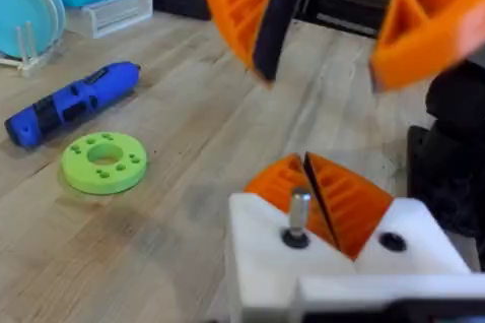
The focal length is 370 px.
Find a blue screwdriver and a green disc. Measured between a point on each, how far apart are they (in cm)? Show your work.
Blue screwdriver: at (72, 105), depth ≈ 44.9 cm
Green disc: at (102, 160), depth ≈ 41.4 cm
Offset across the image ≈ 8.2 cm
Depth offset = 44.9 - 41.4 = 3.5 cm
Distance = sqrt(offset across the image^2 + depth offset^2) = sqrt(8.2^2 + 3.5^2) = 8.9 cm
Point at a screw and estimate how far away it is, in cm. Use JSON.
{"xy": [298, 211], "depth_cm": 14.0}
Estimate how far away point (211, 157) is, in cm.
44.9
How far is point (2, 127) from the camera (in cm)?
45.0
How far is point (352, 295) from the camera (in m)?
0.103
